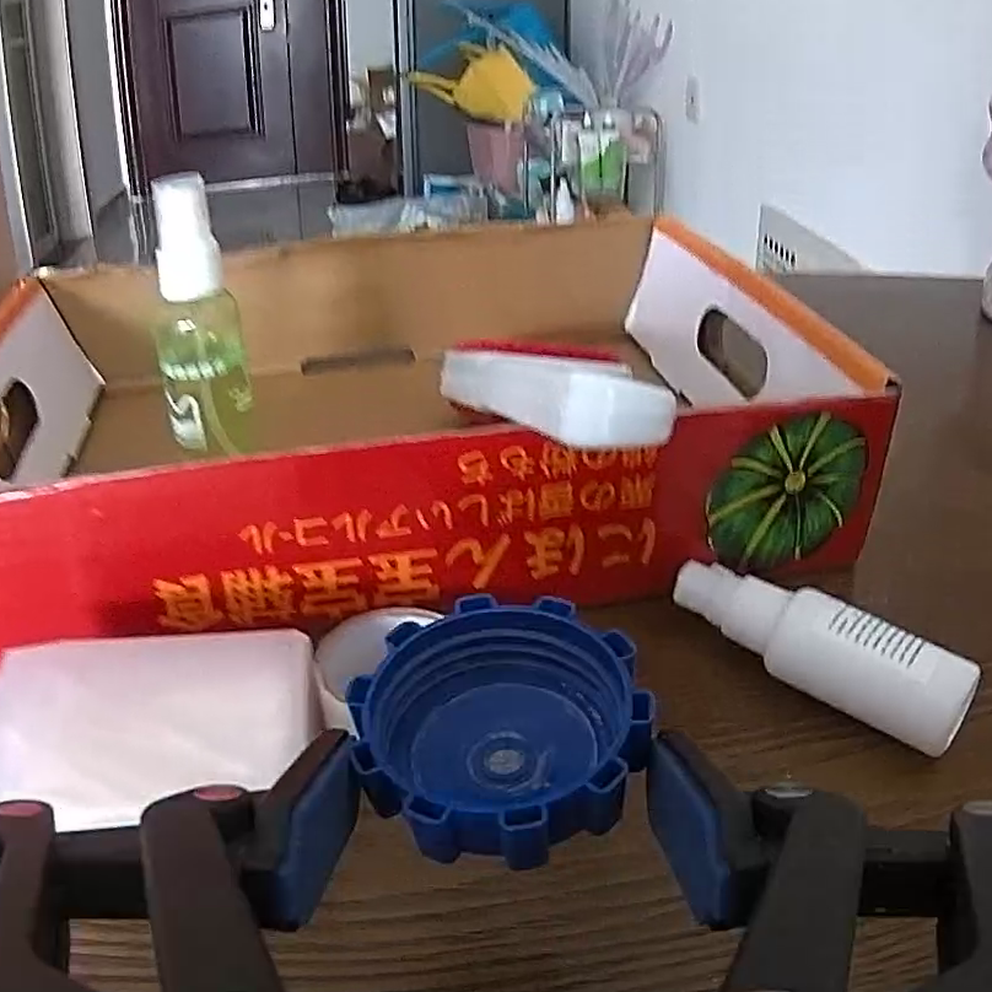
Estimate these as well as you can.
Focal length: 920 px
(1) Once the picture is given a quarter turn to the left, is the large blue ridged cap at pixel (508, 726) positioned lower or higher than the small white-capped bottle at pixel (850, 659)?
Solution: Lower
(2) If the large blue ridged cap at pixel (508, 726) and the small white-capped bottle at pixel (850, 659) traded places in a tray, with the large blue ridged cap at pixel (508, 726) moving to where the small white-capped bottle at pixel (850, 659) is, which way in the image would the large blue ridged cap at pixel (508, 726) move, left or right?
Solution: Right
(3) Where would you grab the cardboard box at pixel (37, 503), its left or right side, to pull it out toward the nearest side edge of the image?
Solution: Left
(4) Would `dist(the small white-capped bottle at pixel (850, 659)) > dist(the large blue ridged cap at pixel (508, 726))` evaluate to true, with dist measured from the camera?
Solution: Yes
